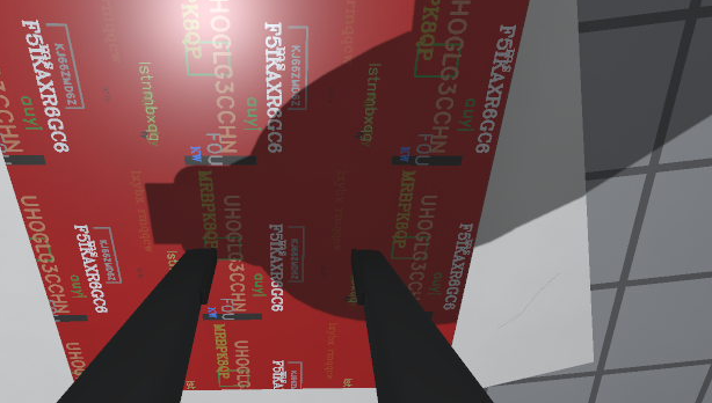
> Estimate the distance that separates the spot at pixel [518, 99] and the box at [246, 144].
about 10.1 centimetres
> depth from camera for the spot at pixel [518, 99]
about 17.5 centimetres
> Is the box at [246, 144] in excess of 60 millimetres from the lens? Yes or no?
yes
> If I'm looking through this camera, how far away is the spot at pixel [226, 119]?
about 12.2 centimetres
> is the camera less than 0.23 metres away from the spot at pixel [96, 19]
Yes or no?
yes
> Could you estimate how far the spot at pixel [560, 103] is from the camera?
about 17.8 centimetres
